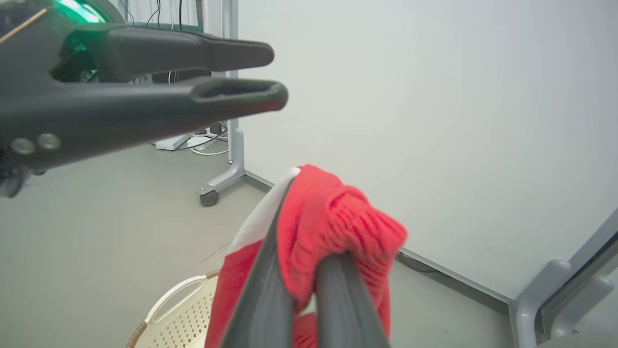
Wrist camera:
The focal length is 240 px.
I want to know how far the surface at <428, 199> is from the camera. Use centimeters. 58.6
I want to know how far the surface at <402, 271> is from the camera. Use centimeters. 70.2
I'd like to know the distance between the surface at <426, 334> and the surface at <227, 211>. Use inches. 26.8
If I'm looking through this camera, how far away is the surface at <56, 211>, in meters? 0.730
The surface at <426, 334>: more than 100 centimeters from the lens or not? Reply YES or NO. NO
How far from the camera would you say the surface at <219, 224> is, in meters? 0.775
